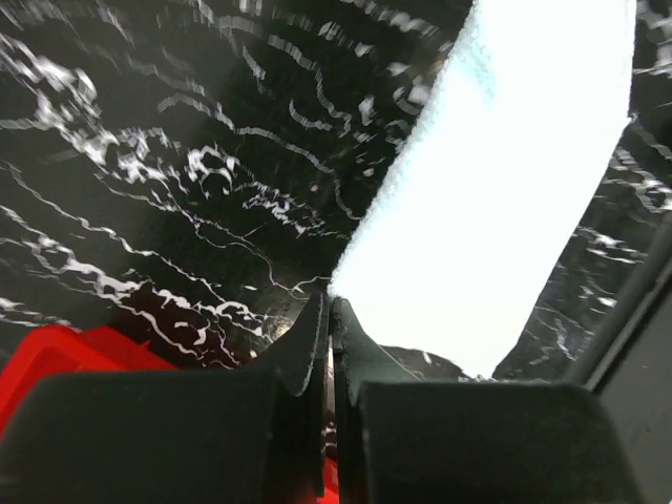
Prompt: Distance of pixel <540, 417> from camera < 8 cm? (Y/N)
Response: Y

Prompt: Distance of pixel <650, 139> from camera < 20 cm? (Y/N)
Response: N

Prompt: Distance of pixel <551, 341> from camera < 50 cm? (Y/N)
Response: Y

